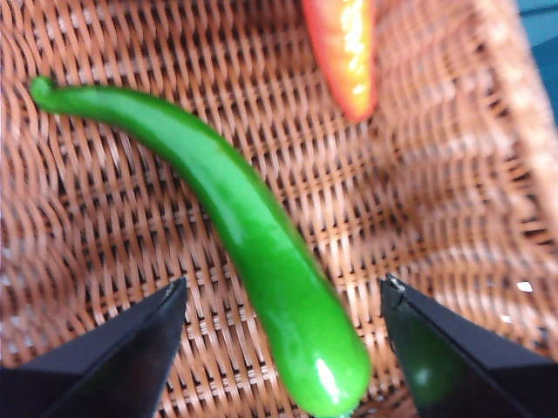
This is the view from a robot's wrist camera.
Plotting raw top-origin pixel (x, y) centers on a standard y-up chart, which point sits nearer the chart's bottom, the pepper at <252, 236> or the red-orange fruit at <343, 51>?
The red-orange fruit.
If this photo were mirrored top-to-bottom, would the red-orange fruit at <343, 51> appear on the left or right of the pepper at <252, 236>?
Right.
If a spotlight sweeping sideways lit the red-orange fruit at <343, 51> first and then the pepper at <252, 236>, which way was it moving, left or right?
Left.
